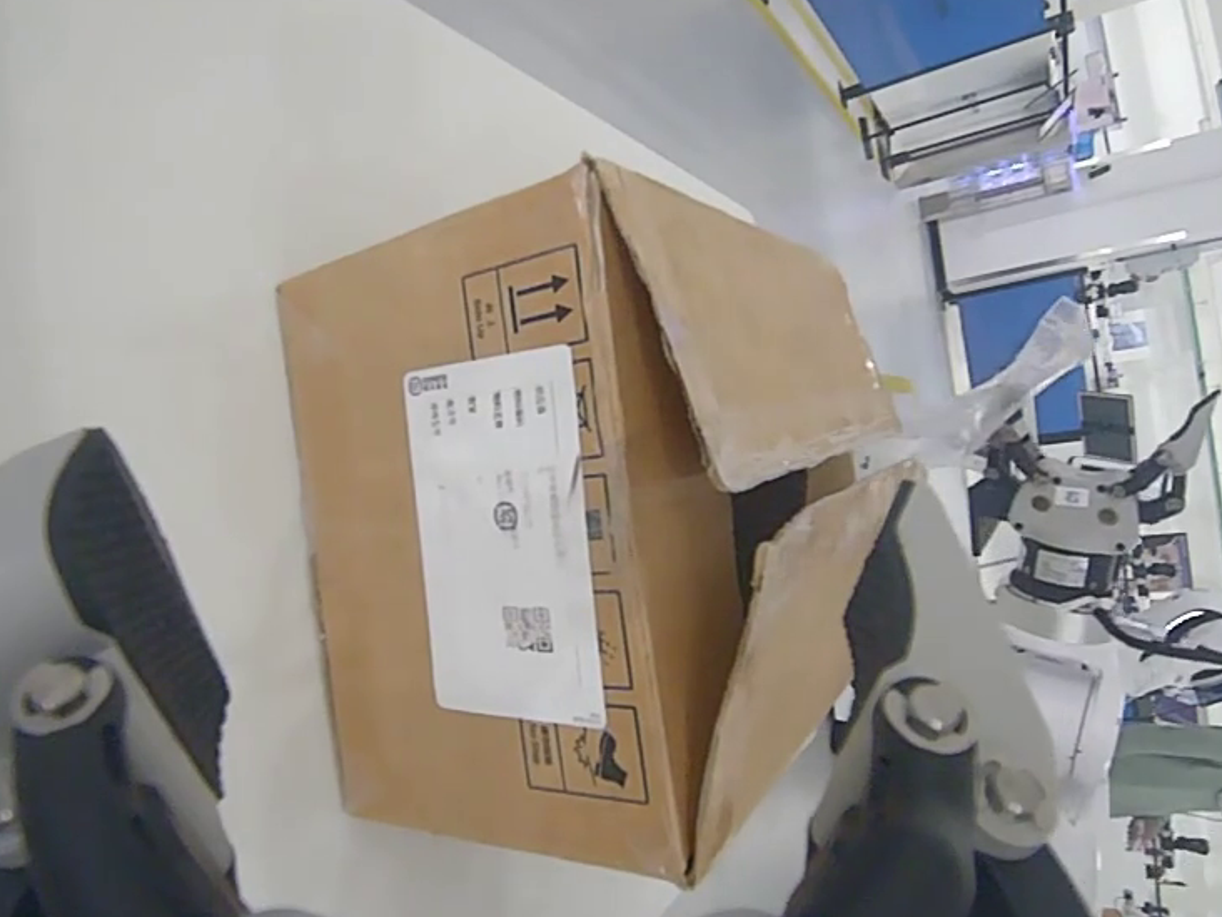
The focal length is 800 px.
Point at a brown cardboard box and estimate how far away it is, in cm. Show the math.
Pixel: (715, 361)
Opposite edges: (563, 176), (650, 872)
Span in the image = √((650 - 563)² + (872 - 176)²) = 701 px
Physical span ≈ 23.5 cm
Distance = focal length × physical span / span in the image = 800 × 23.5 / 701 = 26.8 cm
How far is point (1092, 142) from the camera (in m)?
4.73
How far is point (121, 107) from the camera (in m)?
0.30
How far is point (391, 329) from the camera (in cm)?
32.1
